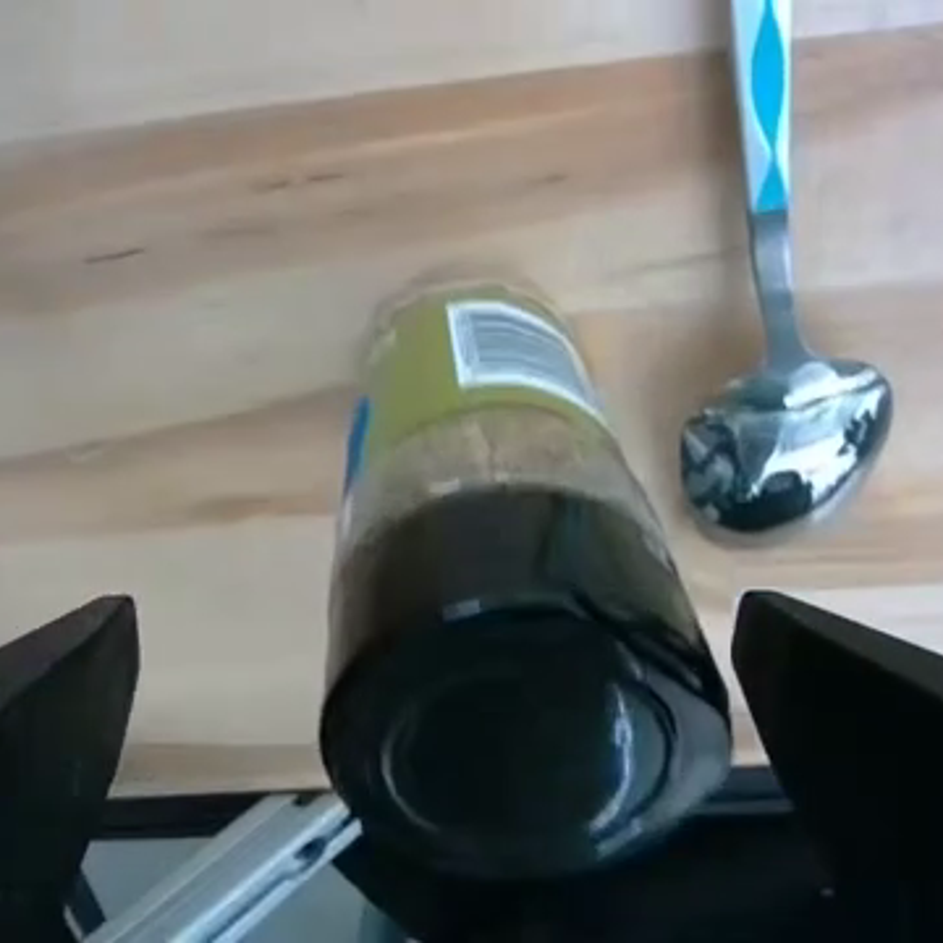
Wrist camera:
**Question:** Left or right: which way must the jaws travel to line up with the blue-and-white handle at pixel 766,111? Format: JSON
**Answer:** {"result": "right"}

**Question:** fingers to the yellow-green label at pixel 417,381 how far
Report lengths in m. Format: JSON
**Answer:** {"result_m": 0.042}

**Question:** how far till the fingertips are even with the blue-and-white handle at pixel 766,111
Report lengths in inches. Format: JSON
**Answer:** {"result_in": 2.6}

